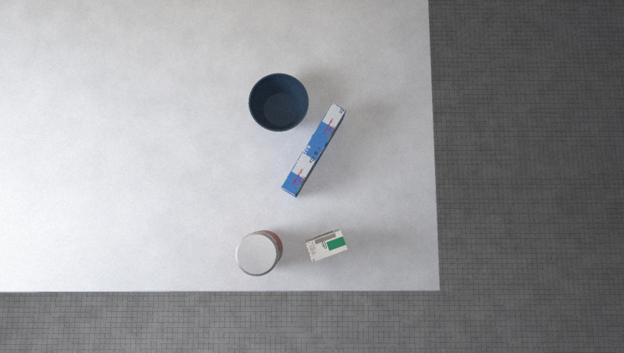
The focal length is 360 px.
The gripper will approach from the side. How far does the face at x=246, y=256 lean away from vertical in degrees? 90
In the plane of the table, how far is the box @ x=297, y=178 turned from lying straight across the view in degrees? 59
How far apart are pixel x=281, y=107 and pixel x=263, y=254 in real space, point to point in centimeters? 30.8
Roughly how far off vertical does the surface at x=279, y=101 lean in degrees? 90
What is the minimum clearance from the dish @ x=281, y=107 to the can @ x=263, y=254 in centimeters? 19.0
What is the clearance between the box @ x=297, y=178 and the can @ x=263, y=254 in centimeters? 8.2
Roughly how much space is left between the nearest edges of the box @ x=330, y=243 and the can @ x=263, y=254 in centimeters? 4.7
